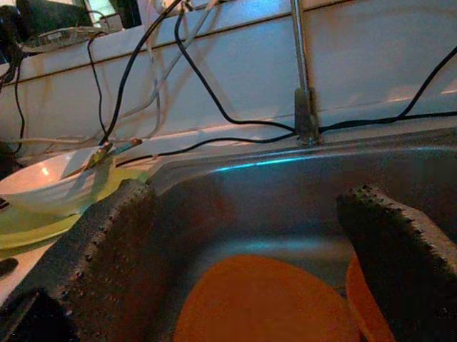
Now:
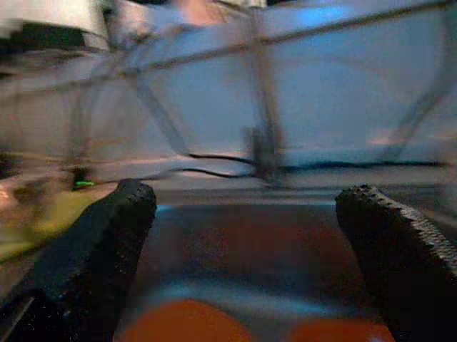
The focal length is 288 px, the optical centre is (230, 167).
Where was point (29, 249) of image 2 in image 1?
hidden
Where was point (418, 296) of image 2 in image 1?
on the gripper
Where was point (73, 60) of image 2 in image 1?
[99, 37]
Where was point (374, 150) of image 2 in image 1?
[395, 107]
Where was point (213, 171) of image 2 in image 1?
[247, 138]
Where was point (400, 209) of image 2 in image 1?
on the gripper
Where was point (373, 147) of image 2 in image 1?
[394, 104]
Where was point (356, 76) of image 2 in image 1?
[382, 42]
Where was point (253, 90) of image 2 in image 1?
[289, 58]
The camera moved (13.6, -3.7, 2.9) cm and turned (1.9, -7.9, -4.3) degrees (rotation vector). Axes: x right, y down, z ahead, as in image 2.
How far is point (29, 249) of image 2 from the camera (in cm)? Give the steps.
In image 1: hidden, so can't triangulate
Depth by eye ≈ 37.4 cm
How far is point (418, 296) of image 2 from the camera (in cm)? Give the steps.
In image 1: it moves with the camera, so can't triangulate
Depth by eye ≈ 6.5 cm
